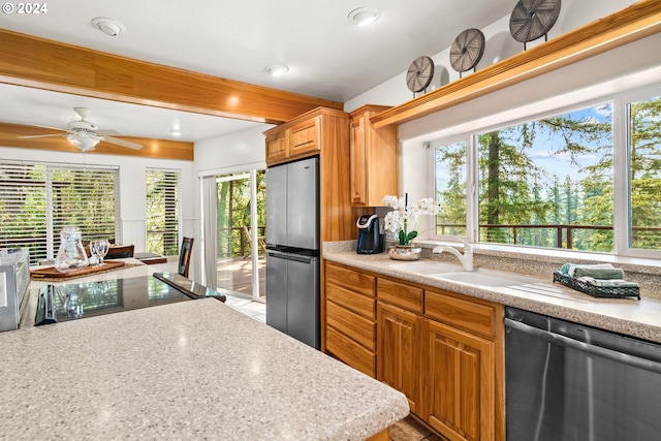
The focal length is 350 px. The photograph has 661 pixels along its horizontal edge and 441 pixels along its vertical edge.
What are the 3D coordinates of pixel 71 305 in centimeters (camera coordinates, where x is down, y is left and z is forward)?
(30, 93, 127)

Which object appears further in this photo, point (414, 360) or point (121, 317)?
point (414, 360)

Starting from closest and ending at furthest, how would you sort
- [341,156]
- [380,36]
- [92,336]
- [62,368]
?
[62,368] < [92,336] < [380,36] < [341,156]

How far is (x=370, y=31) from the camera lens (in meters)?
2.38

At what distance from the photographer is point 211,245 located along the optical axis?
5754 mm

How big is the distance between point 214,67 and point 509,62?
7.24ft

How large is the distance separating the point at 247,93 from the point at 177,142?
3.17m

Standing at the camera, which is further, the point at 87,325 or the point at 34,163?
the point at 34,163

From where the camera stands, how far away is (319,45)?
2.57 metres

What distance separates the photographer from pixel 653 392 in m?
1.12

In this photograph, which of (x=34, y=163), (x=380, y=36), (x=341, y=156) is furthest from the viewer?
(x=34, y=163)

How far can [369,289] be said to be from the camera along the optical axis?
2.46 meters

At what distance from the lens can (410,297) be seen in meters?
2.07

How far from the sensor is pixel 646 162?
1.81m

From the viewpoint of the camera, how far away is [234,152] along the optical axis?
17.1 feet

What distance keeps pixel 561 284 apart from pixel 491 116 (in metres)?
1.11

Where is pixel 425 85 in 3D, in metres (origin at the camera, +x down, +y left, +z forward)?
(-0.99, -0.69, 2.59)

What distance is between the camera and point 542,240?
3.97 m

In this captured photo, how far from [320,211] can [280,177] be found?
0.69 meters

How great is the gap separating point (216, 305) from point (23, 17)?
228cm

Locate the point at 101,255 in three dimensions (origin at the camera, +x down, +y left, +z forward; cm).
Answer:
(21, 139, 214)

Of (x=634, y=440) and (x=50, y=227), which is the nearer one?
(x=634, y=440)

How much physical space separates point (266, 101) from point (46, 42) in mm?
1638
